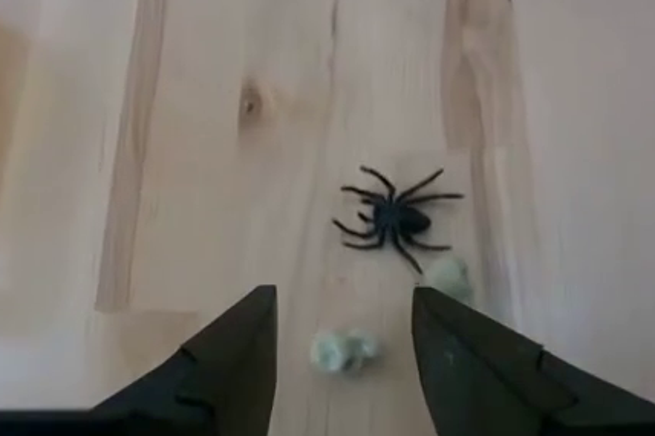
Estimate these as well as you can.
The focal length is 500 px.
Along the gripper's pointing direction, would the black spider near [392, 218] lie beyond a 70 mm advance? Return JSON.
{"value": false}
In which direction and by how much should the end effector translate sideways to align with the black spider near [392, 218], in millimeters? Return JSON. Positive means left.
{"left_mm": -15}
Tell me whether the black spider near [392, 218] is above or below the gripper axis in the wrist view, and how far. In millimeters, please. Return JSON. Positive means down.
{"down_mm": -9}
